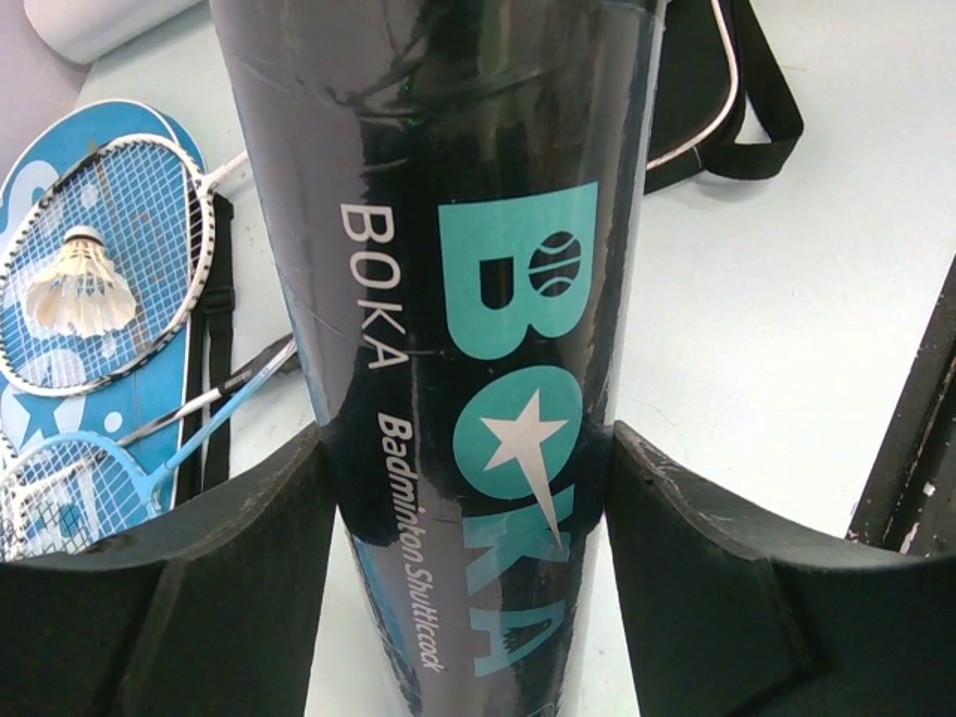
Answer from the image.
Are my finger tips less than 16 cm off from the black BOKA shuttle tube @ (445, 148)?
Yes.
